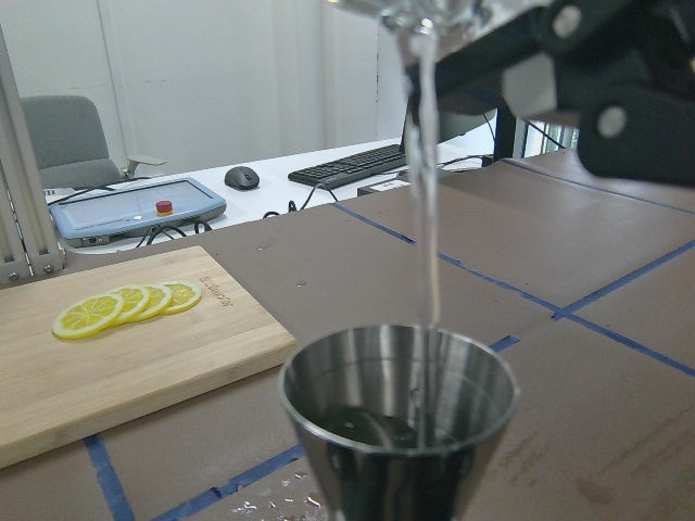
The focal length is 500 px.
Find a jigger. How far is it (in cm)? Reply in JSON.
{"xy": [349, 385], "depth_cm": 12.7}
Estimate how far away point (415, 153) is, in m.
0.125
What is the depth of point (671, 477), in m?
0.303
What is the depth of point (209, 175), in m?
1.295
